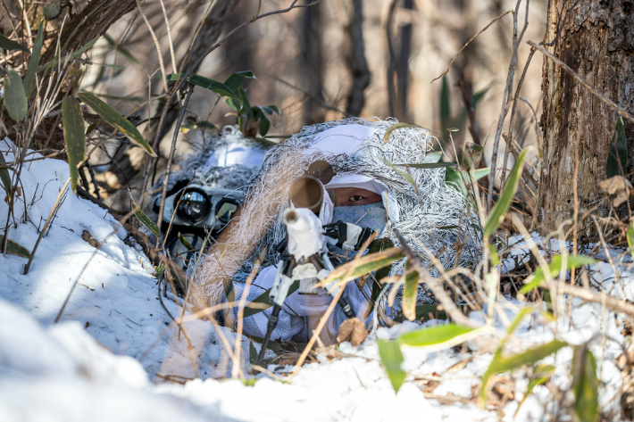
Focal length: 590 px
Input: will need to grip the green leaf at pixel [73, 136], how wide is it
1. 40 mm
2. 62 mm
Output: 1
Input: what is distance of the green leaf at pixel [73, 136] to the camera
1. 1102 mm
2. 556 mm
3. 2184 mm
Output: 1
Input: What's the range from the camera to the white sniper rifle?
1. 216 mm
2. 1026 mm
3. 99 mm
4. 471 mm
Output: 2
